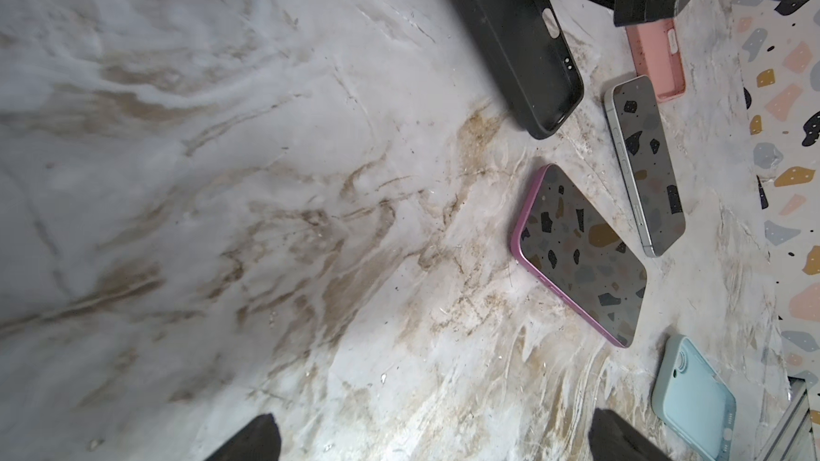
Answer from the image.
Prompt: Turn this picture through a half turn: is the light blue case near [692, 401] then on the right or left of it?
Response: left

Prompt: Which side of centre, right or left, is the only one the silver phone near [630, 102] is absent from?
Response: left

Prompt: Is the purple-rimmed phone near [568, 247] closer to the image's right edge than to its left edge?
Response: yes

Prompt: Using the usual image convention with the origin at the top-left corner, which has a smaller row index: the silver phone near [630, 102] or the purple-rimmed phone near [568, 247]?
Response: the silver phone

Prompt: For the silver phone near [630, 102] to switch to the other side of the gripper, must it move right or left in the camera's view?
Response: left

